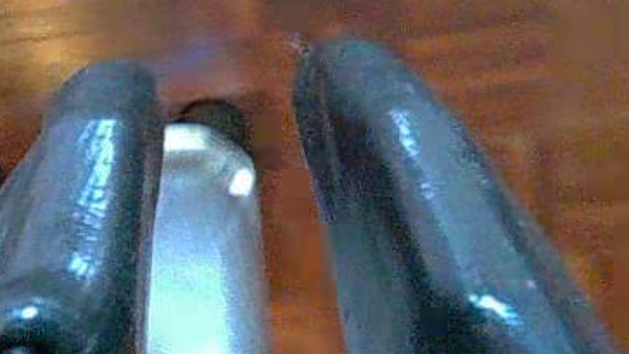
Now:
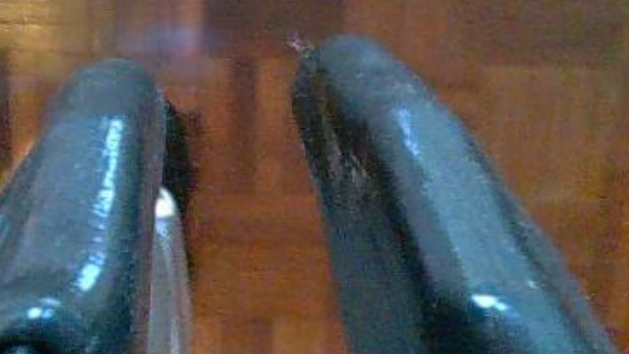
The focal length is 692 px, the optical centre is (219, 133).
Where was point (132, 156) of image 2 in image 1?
on the gripper
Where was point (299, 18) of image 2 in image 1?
out of view
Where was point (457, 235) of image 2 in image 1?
on the gripper
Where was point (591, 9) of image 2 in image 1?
out of view
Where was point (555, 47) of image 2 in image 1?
out of view
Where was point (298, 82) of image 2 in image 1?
on the gripper
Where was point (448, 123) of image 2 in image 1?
on the gripper
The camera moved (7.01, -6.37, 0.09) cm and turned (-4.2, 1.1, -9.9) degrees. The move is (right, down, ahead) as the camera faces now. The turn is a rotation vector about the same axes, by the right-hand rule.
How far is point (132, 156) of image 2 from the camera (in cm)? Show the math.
Same point in image 1: it moves with the camera, so can't triangulate
Depth by eye ≈ 7.0 cm
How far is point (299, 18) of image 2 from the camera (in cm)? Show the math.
Same point in image 1: out of view, so can't triangulate
Depth by eye ≈ 64.6 cm
